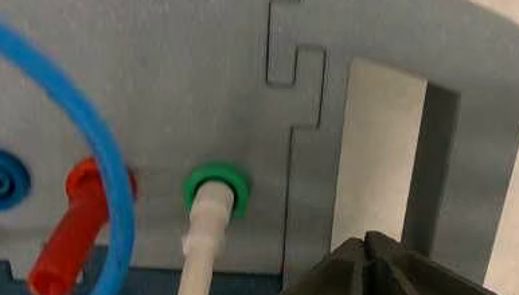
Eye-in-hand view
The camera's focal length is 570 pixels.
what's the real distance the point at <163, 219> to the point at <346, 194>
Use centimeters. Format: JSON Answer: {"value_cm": 10.3}
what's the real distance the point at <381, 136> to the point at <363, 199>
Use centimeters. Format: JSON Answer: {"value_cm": 2.7}
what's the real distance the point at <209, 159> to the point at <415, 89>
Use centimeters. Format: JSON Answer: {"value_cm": 9.9}
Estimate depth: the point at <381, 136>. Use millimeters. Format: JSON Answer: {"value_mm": 205}
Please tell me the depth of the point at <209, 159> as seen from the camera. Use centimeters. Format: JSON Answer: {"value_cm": 12.4}
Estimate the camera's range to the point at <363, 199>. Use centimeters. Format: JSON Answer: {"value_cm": 21.7}
